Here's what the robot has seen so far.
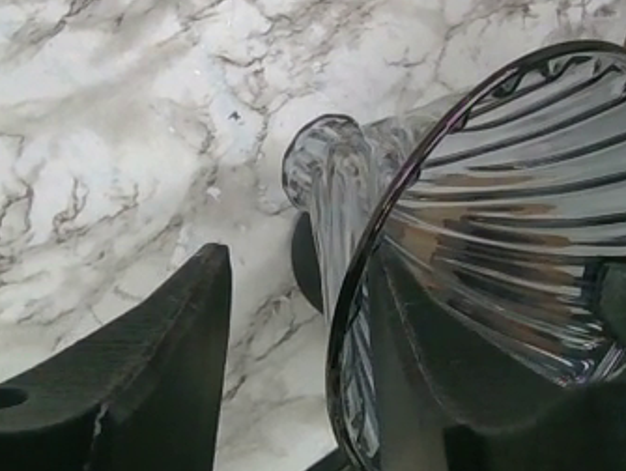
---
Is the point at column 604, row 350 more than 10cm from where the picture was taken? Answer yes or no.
Yes
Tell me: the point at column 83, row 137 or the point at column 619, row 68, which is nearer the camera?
The point at column 619, row 68
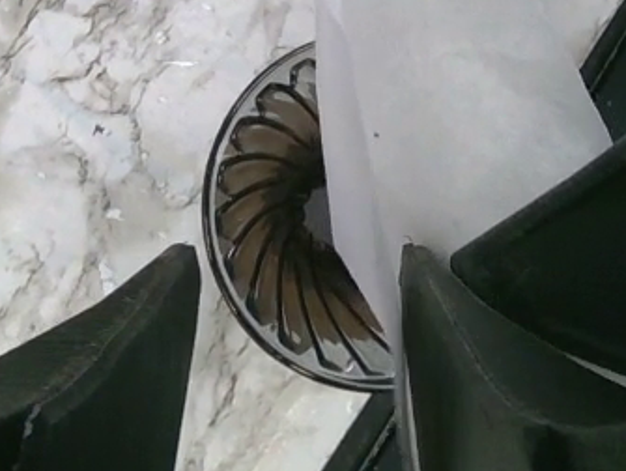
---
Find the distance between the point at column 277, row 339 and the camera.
22.1cm
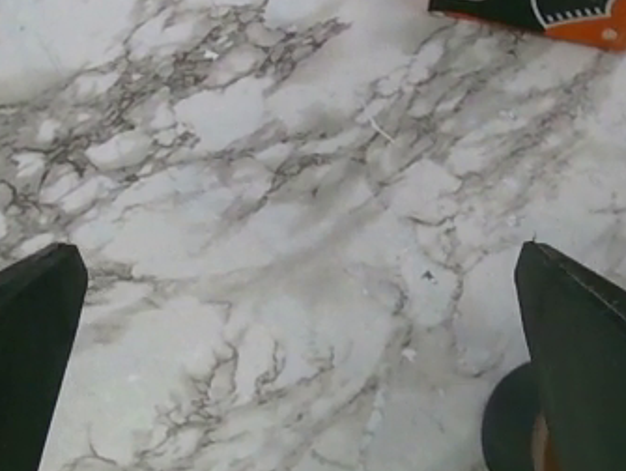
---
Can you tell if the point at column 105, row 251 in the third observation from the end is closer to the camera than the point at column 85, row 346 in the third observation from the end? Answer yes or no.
No
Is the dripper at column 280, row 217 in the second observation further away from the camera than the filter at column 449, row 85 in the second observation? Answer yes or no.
Yes
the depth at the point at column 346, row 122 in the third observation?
45.7cm
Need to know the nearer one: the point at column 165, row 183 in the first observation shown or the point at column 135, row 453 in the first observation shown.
The point at column 135, row 453 in the first observation shown
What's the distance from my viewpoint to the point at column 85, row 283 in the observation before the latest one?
39.9cm
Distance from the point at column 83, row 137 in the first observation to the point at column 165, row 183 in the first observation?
5.2cm
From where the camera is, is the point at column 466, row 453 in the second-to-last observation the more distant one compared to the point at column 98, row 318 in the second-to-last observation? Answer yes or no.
No
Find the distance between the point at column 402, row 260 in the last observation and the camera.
44.1cm
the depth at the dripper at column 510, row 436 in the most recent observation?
40.9cm
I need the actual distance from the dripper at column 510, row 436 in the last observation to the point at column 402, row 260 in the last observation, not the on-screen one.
11.4cm
